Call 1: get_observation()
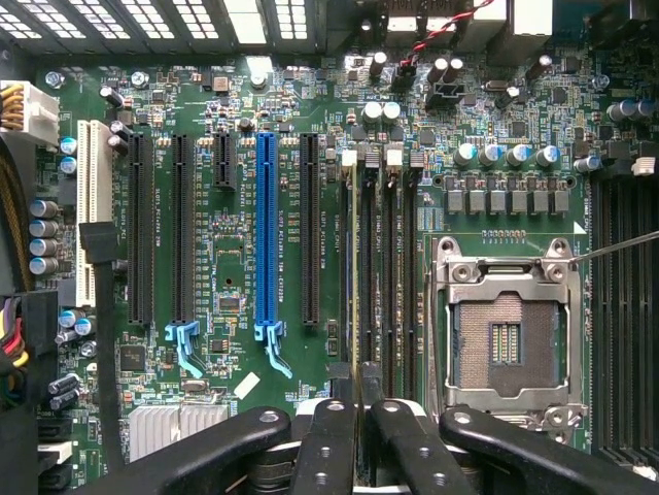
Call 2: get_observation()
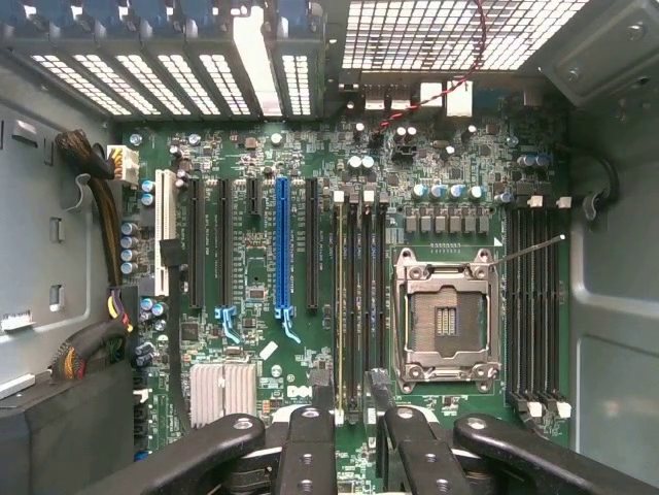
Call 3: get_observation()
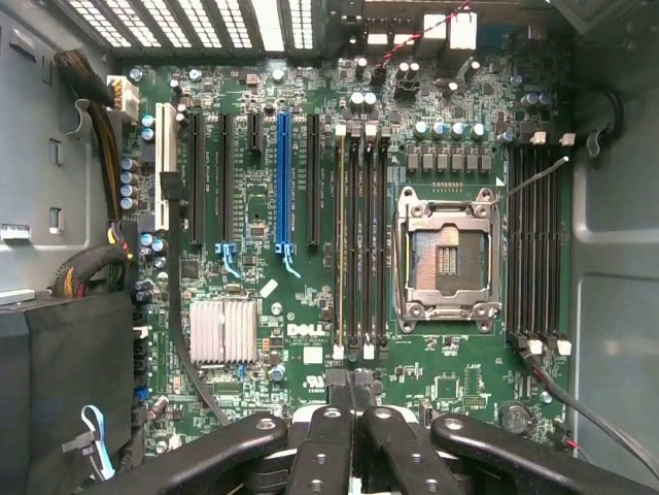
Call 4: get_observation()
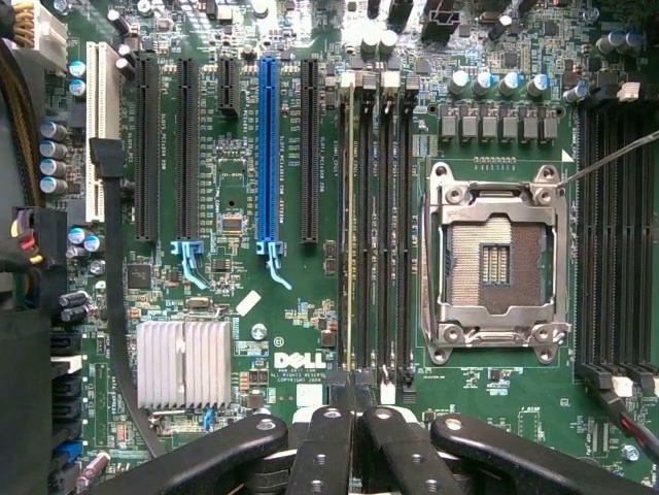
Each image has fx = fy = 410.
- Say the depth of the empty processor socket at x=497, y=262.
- Looks like 8.3 inches.
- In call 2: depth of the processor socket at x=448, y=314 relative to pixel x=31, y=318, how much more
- Depth difference is 3.2 inches.
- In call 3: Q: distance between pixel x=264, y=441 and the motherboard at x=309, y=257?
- It comes to 8.1 inches.
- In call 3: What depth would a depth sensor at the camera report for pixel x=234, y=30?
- Its depth is about 10.0 inches.
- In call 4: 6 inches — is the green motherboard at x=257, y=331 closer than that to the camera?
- no
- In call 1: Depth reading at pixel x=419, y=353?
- I'd say 7.9 inches.
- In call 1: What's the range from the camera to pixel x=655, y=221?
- 7.9 inches.
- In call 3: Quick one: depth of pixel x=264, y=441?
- Maybe 3.6 inches.
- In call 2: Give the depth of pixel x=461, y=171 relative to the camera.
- Somewhere near 11.7 inches.
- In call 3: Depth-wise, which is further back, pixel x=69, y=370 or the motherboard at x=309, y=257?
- It's the motherboard at x=309, y=257.
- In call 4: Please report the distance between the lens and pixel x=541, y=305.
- Estimated at 8.3 inches.
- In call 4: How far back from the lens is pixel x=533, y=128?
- Approximately 8.1 inches.
